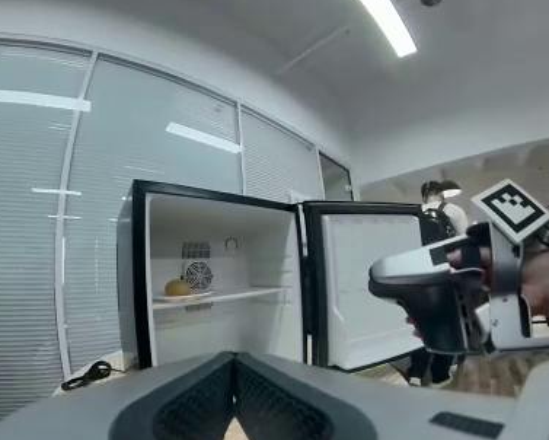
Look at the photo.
Operator: Say which is nearer to the lens: point (x=353, y=311) or point (x=341, y=80). Use a full sentence.
Robot: Looking at point (x=353, y=311) and point (x=341, y=80), the camera sits closer to point (x=353, y=311).
Operator: 840mm — is point (x=354, y=270) closer than that to the camera? Answer yes or no.
Robot: Yes.
Operator: Give the depth of point (x=192, y=252) relative to the camera. Use a full sentence.
Robot: Point (x=192, y=252) lies at roughly 580mm from the camera.
Operator: closest to cam between point (x=302, y=64) and point (x=315, y=194)? Use a full sentence.
Robot: Between point (x=315, y=194) and point (x=302, y=64), the nearer to the camera turns out to be point (x=315, y=194).
Operator: Give the depth of point (x=88, y=350) relative to the camera. Use a full sentence.
Robot: The distance between the camera and point (x=88, y=350) comes out to 658mm.
Operator: How far off is point (x=192, y=252) from point (x=315, y=194)? Use a full sentence.
Robot: The 3D distance between point (x=315, y=194) and point (x=192, y=252) comes to 1916mm.
Operator: Length of the straight line joining point (x=302, y=64) and point (x=88, y=350)? Use a full sentence.
Robot: The estimated distance from point (x=88, y=350) to point (x=302, y=64) is 3704mm.
